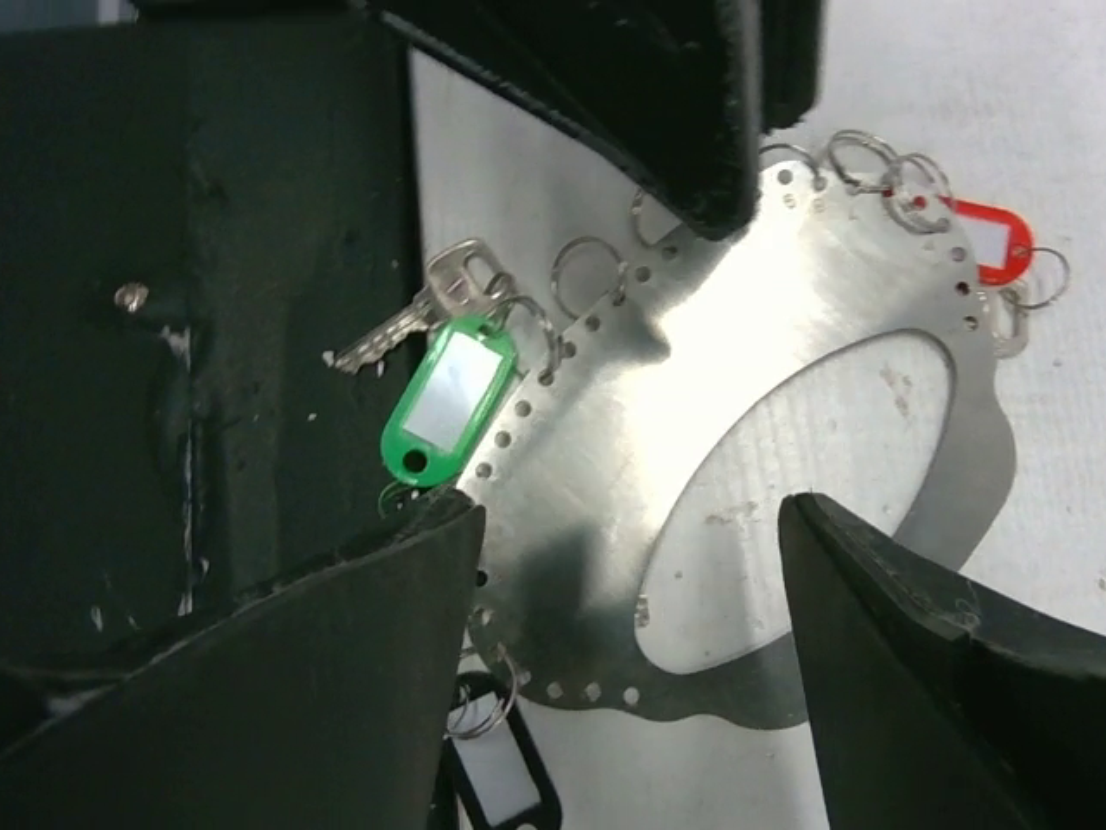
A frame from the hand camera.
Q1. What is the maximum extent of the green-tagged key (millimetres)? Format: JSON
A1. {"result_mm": 49}

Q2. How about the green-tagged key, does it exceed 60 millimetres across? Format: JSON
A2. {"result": false}

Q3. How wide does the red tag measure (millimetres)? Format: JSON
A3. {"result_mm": 18}

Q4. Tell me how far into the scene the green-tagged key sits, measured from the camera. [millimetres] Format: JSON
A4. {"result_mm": 202}

